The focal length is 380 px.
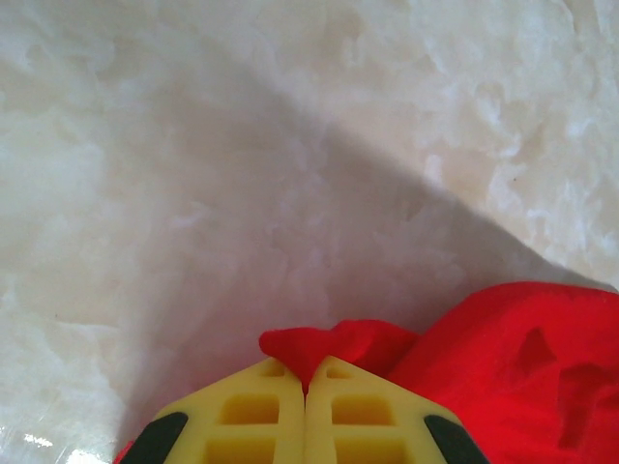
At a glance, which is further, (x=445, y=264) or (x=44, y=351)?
(x=445, y=264)

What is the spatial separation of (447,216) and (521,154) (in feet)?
0.229

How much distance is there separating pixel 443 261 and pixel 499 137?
0.278ft

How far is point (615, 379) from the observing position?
263 millimetres

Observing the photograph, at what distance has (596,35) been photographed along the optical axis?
0.254 metres

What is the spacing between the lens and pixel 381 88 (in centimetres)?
20.1

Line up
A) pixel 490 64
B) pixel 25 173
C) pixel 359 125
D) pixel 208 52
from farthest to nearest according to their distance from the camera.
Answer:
pixel 490 64, pixel 359 125, pixel 208 52, pixel 25 173

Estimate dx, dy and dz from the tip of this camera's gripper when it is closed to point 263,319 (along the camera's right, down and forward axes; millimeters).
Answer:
(-20, 7, 95)

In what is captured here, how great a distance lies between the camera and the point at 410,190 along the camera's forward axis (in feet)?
0.698

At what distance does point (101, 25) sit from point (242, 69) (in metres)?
0.059

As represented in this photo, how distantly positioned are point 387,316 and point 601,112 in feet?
0.700

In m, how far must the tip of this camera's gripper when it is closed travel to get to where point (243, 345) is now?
0.099

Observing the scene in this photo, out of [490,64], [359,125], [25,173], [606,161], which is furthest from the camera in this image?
[606,161]

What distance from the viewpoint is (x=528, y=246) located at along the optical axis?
9.80 inches

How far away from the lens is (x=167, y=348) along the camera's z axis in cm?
17.3

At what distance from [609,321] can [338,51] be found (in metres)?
0.246

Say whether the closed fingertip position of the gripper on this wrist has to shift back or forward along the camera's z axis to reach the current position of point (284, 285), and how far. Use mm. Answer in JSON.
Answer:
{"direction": "forward", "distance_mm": 97}

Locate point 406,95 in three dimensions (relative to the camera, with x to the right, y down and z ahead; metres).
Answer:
(0.056, -0.076, 0.207)

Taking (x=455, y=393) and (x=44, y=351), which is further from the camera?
(x=455, y=393)

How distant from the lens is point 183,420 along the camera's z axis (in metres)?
0.062

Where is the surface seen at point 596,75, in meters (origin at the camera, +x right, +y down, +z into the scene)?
(0.201, -0.109, 0.258)

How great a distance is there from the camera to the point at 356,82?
7.69 inches

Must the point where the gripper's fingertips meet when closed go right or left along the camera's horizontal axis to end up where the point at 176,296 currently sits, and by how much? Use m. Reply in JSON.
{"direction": "left", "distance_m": 0.058}

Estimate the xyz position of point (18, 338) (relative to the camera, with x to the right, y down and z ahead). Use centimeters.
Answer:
(-11.5, 4.2, 15.2)

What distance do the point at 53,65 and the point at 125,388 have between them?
13.8 cm

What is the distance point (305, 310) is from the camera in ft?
0.643
